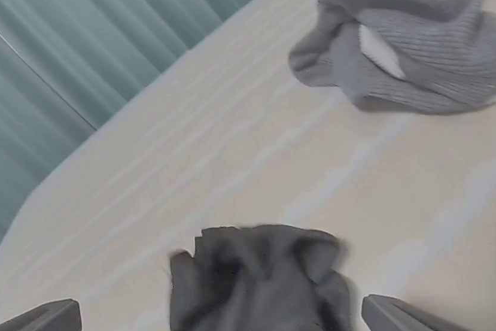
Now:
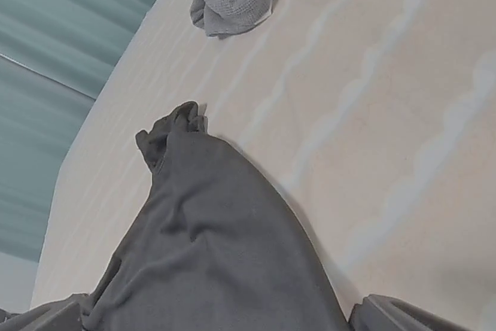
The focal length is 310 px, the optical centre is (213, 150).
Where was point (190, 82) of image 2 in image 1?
[284, 172]
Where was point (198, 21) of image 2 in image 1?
[306, 70]
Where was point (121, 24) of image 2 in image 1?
[151, 59]
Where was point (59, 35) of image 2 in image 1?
[81, 48]
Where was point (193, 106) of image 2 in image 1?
[328, 245]
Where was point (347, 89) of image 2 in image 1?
out of view
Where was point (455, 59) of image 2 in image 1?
out of view
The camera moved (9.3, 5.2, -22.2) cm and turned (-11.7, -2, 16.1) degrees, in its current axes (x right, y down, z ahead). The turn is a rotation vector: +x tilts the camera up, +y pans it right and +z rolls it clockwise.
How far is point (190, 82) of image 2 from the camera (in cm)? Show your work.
Same point in image 1: (284, 172)
Lens distortion: small
Corrected for the turn = (284, 172) rotated by (11.7, 2, -16.1) degrees = (291, 86)
Shift in x = 291 - 190 = 101 px
Pixels from centre = 291 - 213 = 78 px
Depth = (focal length * move right - pixels from centre * move ahead) / shift = (310 * 9.3 - 78 * (-22.2)) / 101 = (2883 - (-1731.6)) / 101 = 4614.6 / 101 = 45.7 cm
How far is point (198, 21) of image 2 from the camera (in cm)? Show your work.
Same point in image 1: (306, 70)
Lens distortion: too large to triangulate
Depth: about 50.0 cm
